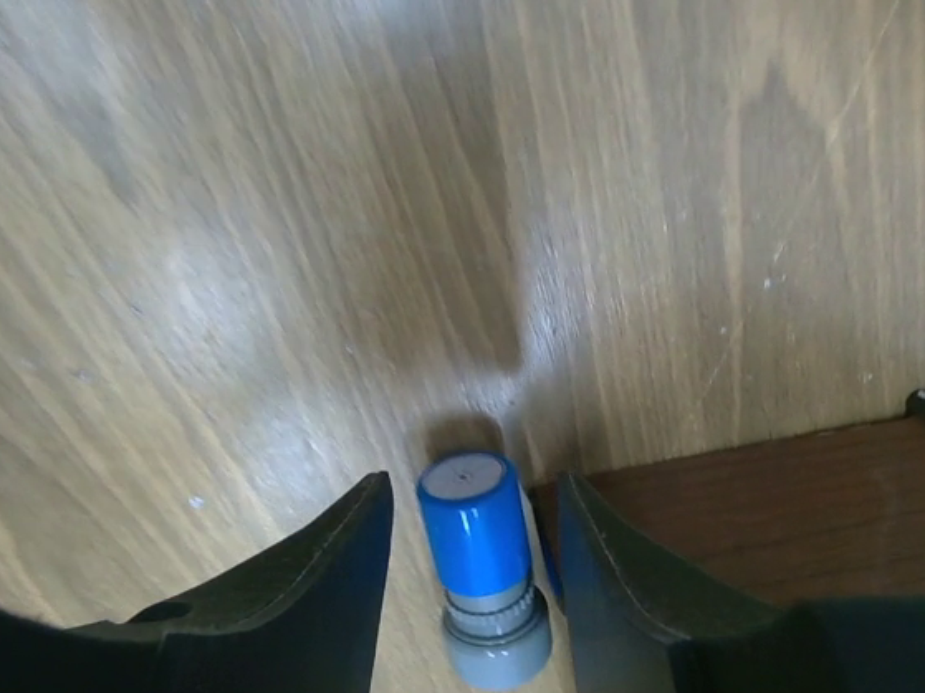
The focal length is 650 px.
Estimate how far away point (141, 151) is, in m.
0.142
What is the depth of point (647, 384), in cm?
18.6
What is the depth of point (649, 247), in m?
0.168
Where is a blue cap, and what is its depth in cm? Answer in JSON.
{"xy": [467, 492], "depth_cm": 16.6}
